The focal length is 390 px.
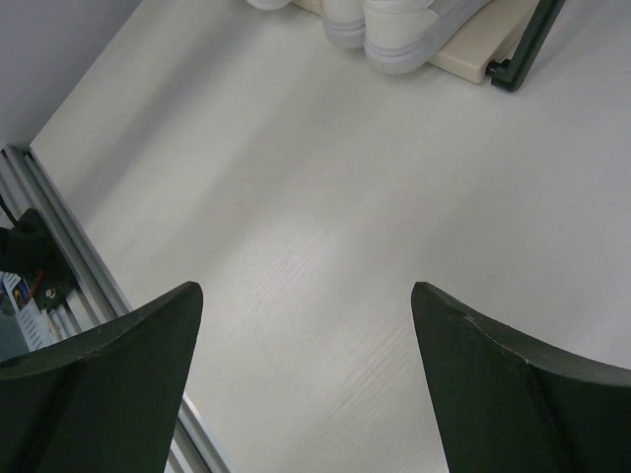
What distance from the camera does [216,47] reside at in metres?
0.569

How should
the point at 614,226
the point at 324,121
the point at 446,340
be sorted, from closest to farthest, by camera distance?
1. the point at 446,340
2. the point at 614,226
3. the point at 324,121

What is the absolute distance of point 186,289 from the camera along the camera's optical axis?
0.439ft

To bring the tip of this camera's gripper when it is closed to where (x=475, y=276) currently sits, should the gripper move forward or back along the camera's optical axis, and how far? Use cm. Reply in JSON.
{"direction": "forward", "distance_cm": 19.3}

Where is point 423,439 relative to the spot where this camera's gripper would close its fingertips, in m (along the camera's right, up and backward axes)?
(0.095, -0.149, -0.174)

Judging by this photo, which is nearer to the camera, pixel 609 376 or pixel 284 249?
pixel 609 376

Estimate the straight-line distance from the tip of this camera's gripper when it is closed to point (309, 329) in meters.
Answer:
0.252

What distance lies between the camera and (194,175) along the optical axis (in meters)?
0.515

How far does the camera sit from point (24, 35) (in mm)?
654

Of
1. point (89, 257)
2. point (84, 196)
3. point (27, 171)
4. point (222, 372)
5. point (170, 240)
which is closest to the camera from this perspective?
point (222, 372)

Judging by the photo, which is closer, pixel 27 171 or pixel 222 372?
pixel 222 372

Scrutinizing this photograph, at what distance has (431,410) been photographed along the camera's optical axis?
1.073 feet

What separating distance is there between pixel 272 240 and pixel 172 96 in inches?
12.23

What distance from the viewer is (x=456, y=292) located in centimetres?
34.5

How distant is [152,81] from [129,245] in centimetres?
27.4

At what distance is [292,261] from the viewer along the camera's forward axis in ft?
1.378

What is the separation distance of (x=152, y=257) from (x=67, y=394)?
0.468 metres

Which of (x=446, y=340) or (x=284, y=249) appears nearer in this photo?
(x=446, y=340)

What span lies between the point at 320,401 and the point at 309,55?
1.345ft

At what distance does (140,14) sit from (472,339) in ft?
2.635

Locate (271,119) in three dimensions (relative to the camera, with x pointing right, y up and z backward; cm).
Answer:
(-5.5, 15.2, -48.8)

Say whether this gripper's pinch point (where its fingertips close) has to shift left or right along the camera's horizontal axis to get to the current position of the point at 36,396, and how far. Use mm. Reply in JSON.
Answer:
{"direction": "left", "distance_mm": 40}

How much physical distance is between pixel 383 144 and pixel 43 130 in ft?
2.128

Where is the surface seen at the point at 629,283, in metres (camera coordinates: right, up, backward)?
(0.244, -0.034, -0.297)

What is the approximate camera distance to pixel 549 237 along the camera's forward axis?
32.7 centimetres

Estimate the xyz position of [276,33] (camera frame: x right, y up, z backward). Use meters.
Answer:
(-0.053, 0.283, -0.527)

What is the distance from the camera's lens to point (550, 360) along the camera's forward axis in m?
0.079
